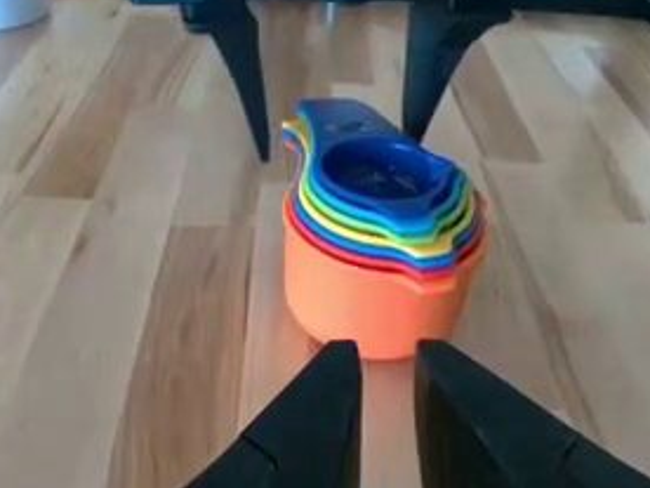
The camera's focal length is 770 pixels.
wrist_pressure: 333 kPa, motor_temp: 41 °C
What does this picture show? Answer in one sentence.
A stack of nested, brightly colored measuring cups sits on a wooden surface, with dark gripper fingers in front and two dark pointed parts behind.
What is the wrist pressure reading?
333 kPa
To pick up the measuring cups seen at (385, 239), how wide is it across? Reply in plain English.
Best guess: 8.1 cm.
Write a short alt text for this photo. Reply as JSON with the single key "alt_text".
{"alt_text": "A nested stack of colorful measuring cups on a wooden surface, with dark gripper fingers nearby"}
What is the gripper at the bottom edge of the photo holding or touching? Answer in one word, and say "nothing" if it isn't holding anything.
Nothing
